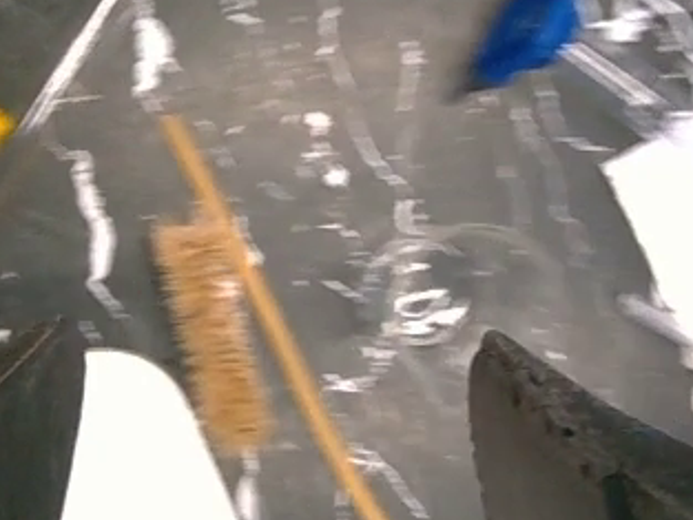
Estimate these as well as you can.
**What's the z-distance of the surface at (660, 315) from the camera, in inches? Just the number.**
15.9

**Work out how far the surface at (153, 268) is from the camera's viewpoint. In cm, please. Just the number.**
35.8

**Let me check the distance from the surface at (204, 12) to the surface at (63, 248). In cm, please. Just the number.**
10.4

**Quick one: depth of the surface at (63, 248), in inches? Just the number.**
13.8

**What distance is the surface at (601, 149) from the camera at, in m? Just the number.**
0.395

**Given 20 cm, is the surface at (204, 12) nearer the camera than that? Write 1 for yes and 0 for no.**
0

